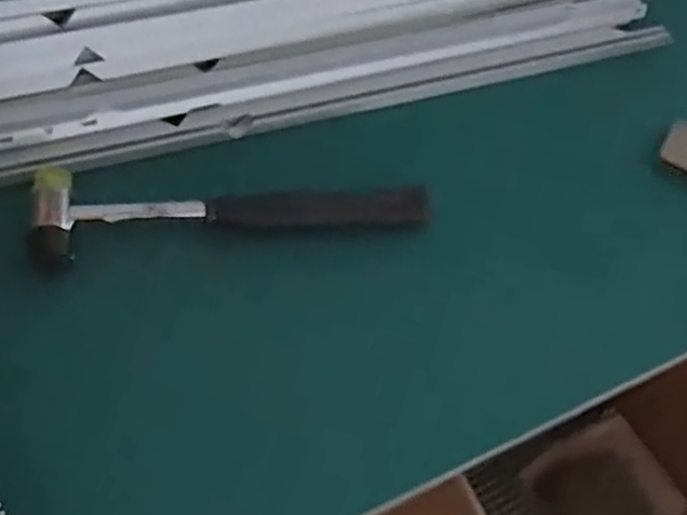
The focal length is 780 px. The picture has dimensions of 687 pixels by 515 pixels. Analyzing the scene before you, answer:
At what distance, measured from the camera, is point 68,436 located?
1.711ft

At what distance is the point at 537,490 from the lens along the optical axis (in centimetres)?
73.8

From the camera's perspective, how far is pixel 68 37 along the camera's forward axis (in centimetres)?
45.2

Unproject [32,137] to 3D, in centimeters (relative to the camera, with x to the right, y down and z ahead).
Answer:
(-19.1, -7.4, 45.7)

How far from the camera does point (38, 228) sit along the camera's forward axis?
1.399 feet

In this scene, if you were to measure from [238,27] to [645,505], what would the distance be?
1.863 ft

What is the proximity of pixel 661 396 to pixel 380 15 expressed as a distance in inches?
20.14

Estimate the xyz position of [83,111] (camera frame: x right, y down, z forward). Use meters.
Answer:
(-0.163, -0.091, 0.469)

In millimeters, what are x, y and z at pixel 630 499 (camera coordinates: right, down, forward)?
(257, 223, 756)

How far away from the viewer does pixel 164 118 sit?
1.607ft

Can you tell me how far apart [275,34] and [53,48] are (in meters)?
0.147

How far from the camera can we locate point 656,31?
628 mm

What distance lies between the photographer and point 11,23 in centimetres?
43.7

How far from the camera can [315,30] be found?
0.530 meters

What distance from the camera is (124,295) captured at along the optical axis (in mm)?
529
